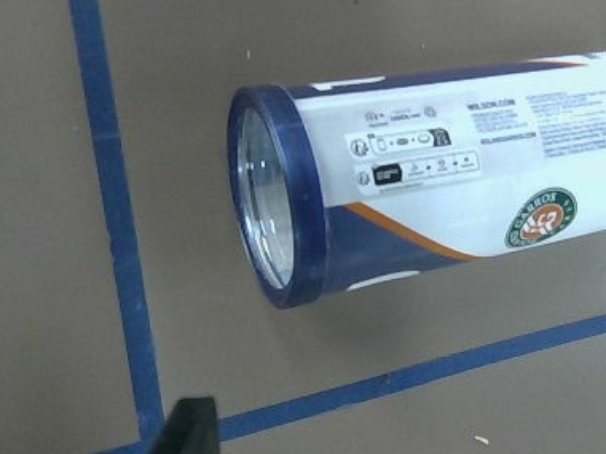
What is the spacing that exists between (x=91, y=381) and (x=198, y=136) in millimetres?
102

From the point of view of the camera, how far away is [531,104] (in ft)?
0.855

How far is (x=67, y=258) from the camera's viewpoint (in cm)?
28.6

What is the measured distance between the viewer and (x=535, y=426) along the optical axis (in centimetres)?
36.5

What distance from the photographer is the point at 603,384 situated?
376 millimetres

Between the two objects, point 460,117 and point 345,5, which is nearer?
point 460,117

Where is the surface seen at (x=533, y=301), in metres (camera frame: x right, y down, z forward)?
(0.112, 0.037, 0.355)

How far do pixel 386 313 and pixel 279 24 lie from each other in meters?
0.131

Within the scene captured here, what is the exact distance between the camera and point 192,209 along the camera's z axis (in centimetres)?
29.8

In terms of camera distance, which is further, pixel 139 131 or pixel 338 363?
pixel 338 363

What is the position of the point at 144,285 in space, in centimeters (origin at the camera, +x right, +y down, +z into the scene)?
(-6.1, 2.3, 29.6)

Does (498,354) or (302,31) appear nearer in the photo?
(302,31)

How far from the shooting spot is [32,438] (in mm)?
289

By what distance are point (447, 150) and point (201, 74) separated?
4.08 inches

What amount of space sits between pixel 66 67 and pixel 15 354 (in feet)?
0.346

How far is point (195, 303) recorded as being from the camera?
0.303 m

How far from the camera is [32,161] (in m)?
0.278

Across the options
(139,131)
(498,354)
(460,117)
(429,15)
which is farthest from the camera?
(498,354)

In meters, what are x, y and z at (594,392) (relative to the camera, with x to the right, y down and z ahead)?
(0.152, 0.087, 0.375)

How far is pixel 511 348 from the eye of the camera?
35.4cm

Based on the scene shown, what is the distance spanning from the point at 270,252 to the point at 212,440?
5.16 inches

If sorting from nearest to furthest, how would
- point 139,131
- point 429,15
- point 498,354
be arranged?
point 139,131 → point 429,15 → point 498,354

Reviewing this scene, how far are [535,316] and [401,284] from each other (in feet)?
0.251
